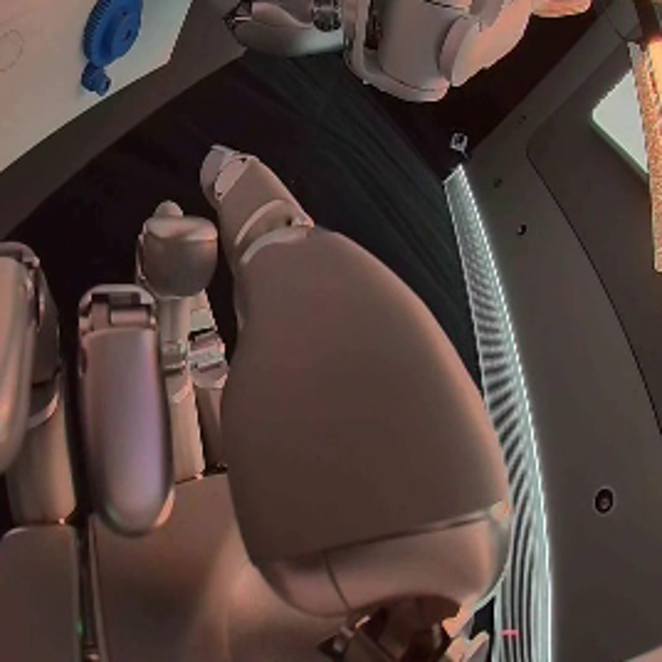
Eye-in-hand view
Query: Report the depth value at the spot at pixel 440,154.
A. 3.12 m
B. 1.30 m
C. 2.02 m
Result: A
Query: So is the spot at pixel 482,342 further from the camera than 3 m, would you say?
A. Yes
B. No
Result: B
Query: Range to the spot at pixel 497,270?
A. 0.82 m
B. 1.32 m
C. 3.45 m
D. 2.14 m
Result: D
